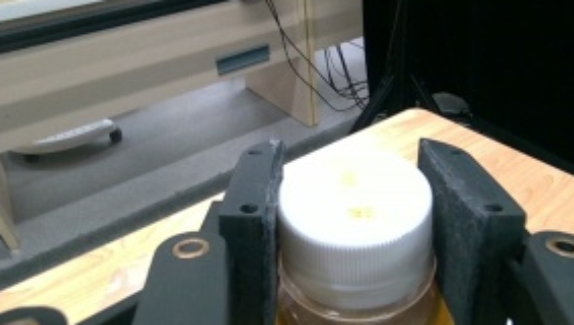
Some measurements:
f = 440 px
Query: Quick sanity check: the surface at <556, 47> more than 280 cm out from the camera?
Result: No.
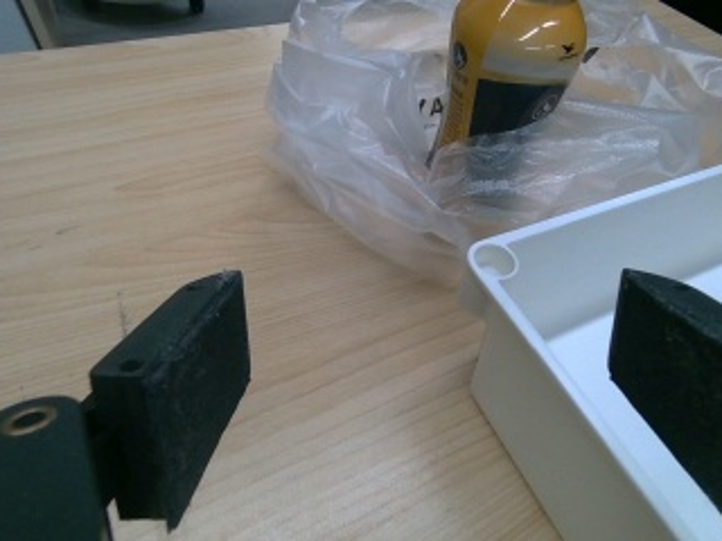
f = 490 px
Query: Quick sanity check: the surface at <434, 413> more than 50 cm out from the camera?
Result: No.
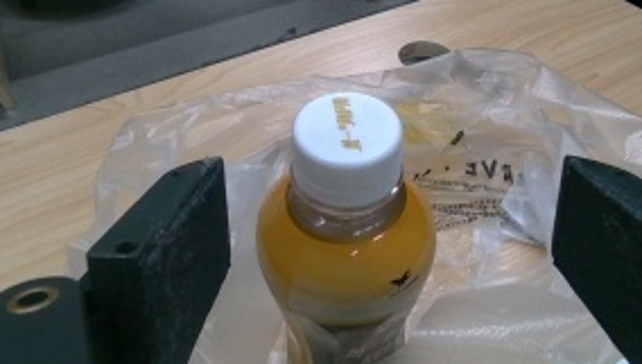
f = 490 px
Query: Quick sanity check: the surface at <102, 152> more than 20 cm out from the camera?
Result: Yes.
